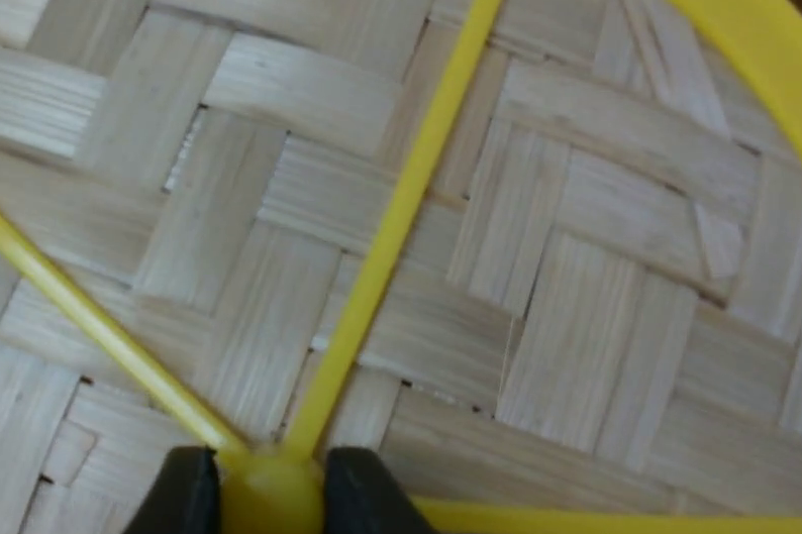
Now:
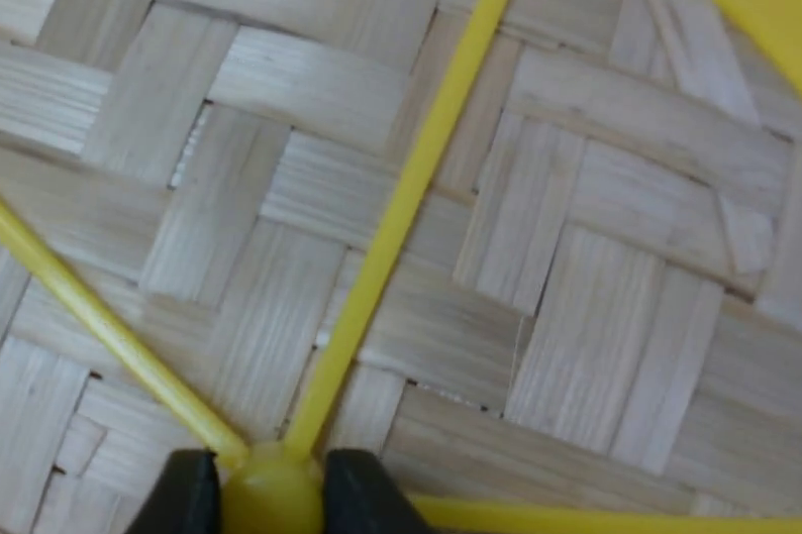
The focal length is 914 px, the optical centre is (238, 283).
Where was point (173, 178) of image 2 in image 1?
[167, 181]
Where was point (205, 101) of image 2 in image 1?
[200, 105]
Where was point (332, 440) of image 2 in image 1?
moved
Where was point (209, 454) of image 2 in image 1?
on the gripper
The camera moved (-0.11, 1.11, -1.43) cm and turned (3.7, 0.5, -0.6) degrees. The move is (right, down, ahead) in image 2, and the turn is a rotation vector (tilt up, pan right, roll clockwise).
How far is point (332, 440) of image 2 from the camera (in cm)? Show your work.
Match in image 1: it moved, so can't triangulate
Depth ≈ 12.7 cm
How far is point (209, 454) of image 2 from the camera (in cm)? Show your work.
Match in image 1: it moves with the camera, so can't triangulate
Depth ≈ 11.4 cm
